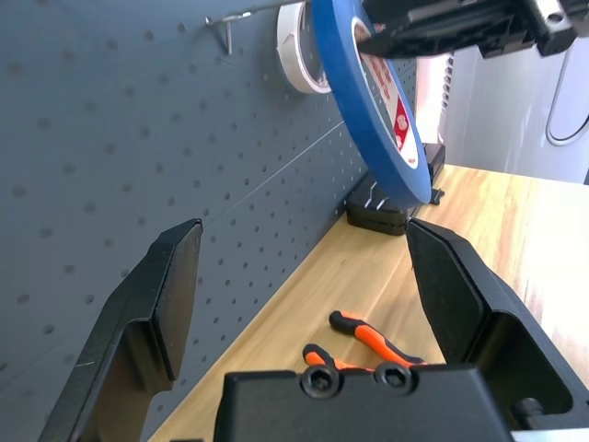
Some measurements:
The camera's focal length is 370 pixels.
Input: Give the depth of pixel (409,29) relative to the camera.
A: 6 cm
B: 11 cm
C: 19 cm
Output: C: 19 cm
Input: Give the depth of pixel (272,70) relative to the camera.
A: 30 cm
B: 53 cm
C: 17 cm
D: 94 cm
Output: A: 30 cm
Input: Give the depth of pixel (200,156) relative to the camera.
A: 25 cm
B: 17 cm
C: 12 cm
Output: A: 25 cm
